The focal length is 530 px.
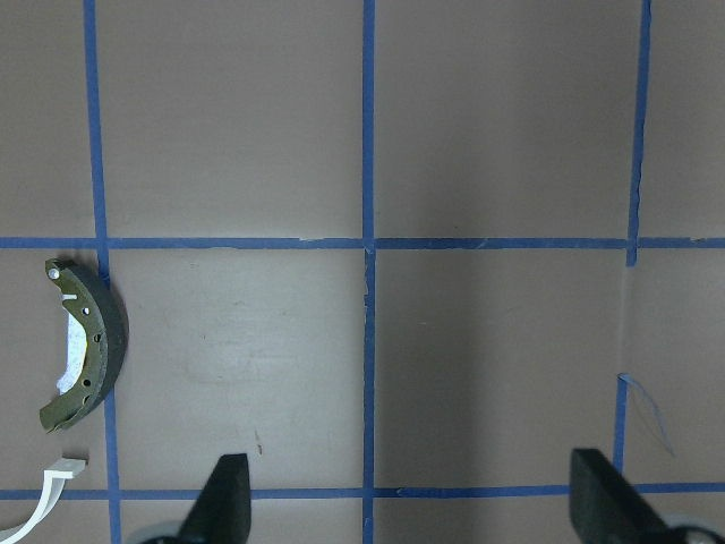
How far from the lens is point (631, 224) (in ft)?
1.580

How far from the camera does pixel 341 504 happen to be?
50.5 centimetres

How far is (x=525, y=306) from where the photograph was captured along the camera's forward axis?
48.7 centimetres

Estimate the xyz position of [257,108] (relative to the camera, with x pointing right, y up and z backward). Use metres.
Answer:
(-0.094, 0.145, -0.461)

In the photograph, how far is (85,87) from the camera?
0.455 m

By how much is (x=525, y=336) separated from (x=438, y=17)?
0.295m

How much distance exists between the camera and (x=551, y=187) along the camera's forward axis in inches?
18.72

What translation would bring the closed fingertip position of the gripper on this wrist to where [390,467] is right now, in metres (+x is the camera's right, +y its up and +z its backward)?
(0.011, -0.127, -0.341)

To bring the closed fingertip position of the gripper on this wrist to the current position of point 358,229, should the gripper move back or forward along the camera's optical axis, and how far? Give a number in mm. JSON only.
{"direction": "forward", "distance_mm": 315}

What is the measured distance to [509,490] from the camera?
50.8cm

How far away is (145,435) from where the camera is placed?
492 mm

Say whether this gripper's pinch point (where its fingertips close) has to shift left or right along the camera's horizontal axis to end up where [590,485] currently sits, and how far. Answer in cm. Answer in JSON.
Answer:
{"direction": "right", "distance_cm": 4.4}

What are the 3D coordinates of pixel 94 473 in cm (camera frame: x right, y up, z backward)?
(-25.5, -18.8, -49.4)

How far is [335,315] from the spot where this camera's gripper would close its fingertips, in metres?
0.326

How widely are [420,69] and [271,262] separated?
216 mm

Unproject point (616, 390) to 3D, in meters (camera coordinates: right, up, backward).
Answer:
(0.239, -0.111, -0.499)

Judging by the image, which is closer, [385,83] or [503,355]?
[385,83]

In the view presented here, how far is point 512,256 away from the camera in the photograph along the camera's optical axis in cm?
48.2

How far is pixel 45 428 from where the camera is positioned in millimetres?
467

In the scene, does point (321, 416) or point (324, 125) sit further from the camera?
point (321, 416)

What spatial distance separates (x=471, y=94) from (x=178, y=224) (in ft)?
0.936

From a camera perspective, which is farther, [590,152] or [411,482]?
[411,482]

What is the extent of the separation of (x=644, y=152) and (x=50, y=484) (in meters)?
0.613

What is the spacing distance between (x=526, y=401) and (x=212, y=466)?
0.303 metres

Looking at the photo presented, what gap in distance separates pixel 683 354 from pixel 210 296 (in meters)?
0.447
